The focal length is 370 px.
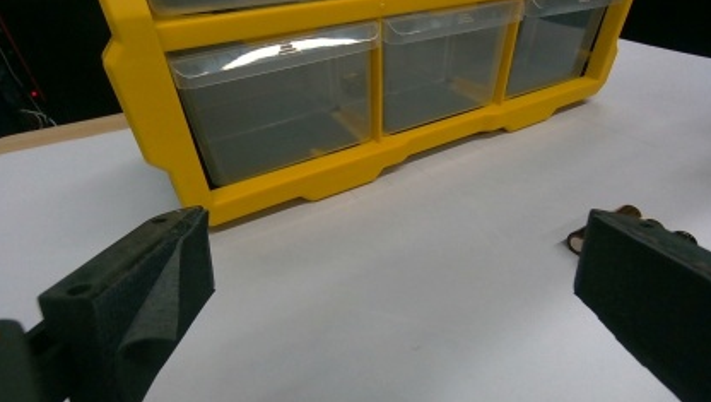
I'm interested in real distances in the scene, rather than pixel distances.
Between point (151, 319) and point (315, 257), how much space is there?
149 mm

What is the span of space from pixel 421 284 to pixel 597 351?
83 millimetres

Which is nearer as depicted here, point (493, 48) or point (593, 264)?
point (593, 264)

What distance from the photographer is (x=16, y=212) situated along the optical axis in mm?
257

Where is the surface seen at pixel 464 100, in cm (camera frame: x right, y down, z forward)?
(8.7, -8.1, 29.7)

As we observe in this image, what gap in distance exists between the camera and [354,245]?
223mm

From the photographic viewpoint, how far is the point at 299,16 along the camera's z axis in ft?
0.62

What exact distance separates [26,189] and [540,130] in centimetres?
42.2

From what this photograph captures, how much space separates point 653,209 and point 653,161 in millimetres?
68

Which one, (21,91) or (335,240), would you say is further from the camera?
(21,91)

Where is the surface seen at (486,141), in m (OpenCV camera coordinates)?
(0.112, -0.051, 0.318)

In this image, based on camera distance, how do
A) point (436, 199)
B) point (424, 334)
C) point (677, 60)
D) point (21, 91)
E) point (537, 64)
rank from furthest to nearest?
1. point (21, 91)
2. point (677, 60)
3. point (537, 64)
4. point (436, 199)
5. point (424, 334)

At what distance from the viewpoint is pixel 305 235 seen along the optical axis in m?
0.23

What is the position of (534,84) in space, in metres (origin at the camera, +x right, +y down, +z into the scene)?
(0.160, -0.104, 0.331)

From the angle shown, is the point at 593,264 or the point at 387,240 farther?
the point at 387,240

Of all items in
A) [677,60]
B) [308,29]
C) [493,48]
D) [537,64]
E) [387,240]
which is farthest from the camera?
[677,60]

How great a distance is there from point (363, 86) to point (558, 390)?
0.19 metres

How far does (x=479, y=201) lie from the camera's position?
253 millimetres

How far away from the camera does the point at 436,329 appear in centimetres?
17.5

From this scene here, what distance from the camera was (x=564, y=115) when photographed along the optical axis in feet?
1.16

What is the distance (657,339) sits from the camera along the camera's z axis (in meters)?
0.07

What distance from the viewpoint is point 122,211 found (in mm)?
255

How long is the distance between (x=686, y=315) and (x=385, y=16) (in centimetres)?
20.5
